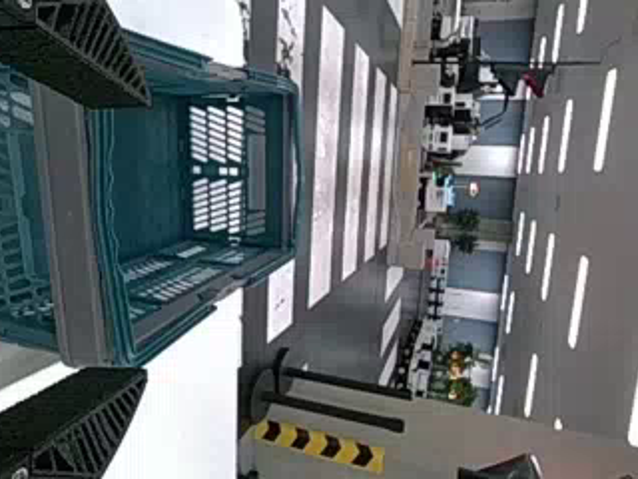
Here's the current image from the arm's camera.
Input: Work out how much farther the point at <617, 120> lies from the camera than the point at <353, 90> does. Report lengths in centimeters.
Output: My estimate is 112 centimeters.
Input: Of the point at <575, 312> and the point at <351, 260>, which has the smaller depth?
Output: The point at <351, 260> is closer.
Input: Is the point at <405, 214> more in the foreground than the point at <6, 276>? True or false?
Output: False
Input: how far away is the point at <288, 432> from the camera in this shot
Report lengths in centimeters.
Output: Around 259 centimeters.
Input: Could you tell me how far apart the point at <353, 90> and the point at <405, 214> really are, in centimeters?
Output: My estimate is 352 centimeters.
